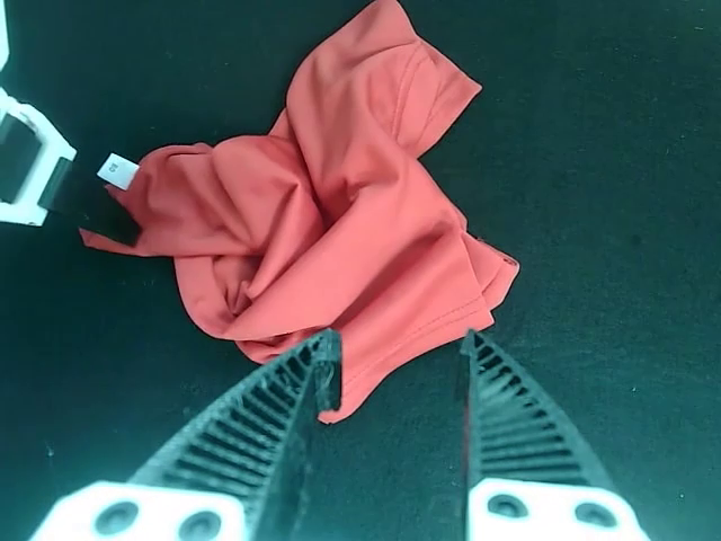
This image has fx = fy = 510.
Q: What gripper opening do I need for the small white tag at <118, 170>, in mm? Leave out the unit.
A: 18
